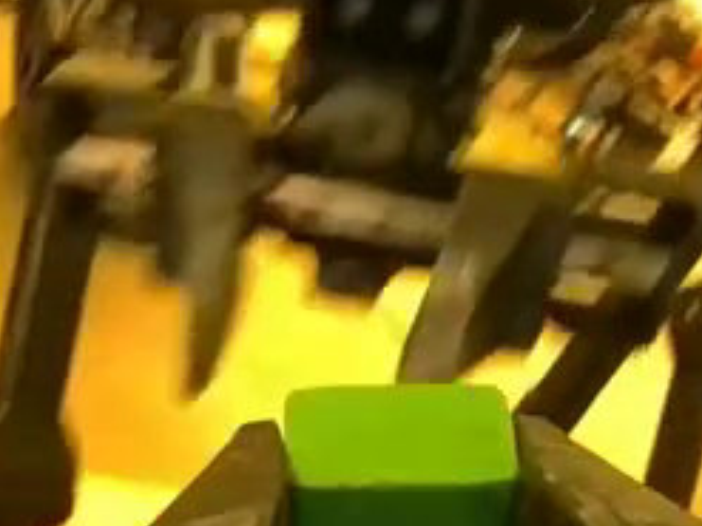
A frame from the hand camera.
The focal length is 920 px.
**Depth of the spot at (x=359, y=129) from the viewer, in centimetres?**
Approx. 26.5 cm.

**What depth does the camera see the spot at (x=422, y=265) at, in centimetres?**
Approx. 28.5 cm.

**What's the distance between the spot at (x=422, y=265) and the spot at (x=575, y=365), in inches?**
Approx. 16.7 in.

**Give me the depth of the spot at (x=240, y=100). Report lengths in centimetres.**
Approx. 25.1 cm.

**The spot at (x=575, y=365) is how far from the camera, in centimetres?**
Approx. 67.8 cm.

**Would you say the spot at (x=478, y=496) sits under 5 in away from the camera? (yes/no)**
Yes.

